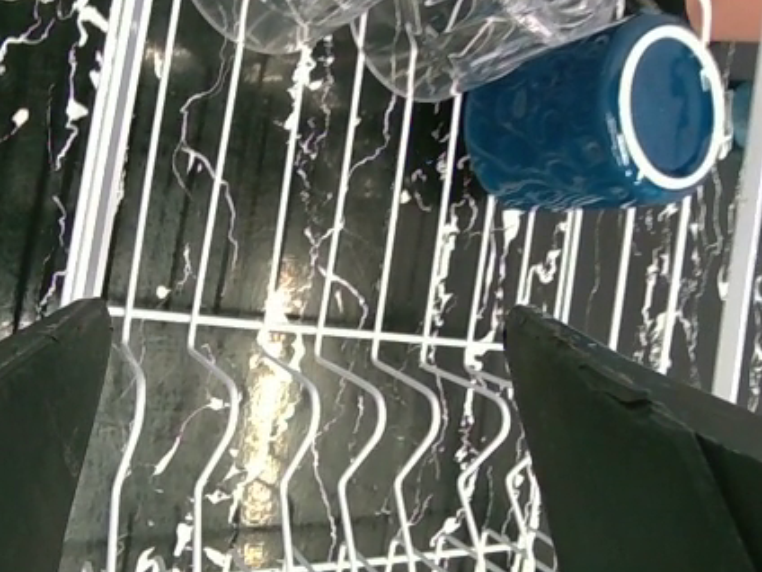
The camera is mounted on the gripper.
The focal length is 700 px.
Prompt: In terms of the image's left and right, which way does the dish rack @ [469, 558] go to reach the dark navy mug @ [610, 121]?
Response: right

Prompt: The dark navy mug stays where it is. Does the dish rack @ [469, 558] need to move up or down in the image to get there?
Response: up

